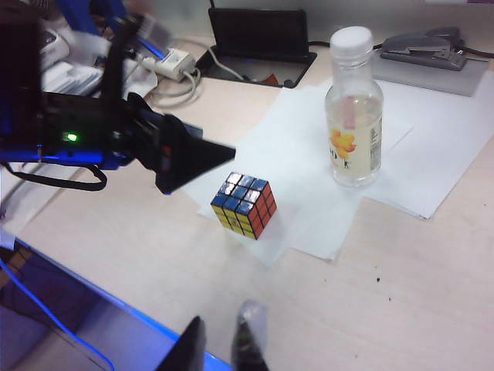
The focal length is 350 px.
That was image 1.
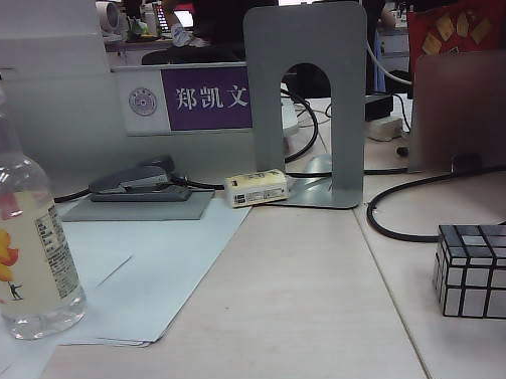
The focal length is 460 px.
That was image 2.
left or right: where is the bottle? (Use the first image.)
Right

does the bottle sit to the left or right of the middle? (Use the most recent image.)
Left

